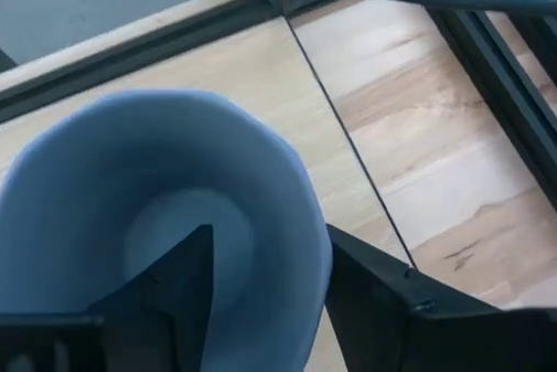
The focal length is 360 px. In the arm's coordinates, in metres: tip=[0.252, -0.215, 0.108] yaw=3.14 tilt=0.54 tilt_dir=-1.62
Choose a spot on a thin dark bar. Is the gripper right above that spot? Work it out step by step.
Thin dark bar: pixel (550, 155)
Where the gripper would land: (242, 237)
Error right in the picture: about 0.199 m
Error up in the picture: about 0.051 m
Picture right, in the arm's axes = (cos(yaw), sin(yaw)) = (cos(3.14), sin(3.14)) = (-1.000, 0.002)
Picture up, in the arm's axes = (-sin(yaw), cos(yaw)) = (-0.002, -1.000)
Move = error right * picture right + error up * picture up = 0.199 * (-1.000, 0.002) + 0.051 * (-0.002, -1.000) = (-0.199, -0.051) m
Goal = tip + move = (0.252, -0.215) + (-0.199, -0.051) = (0.053, -0.266) m
Length of the move = sqrt((-0.199)^2 + (-0.051)^2) = 0.205 m
Lined up (within 0.02 m)? 0.205 >= 0.02, so no
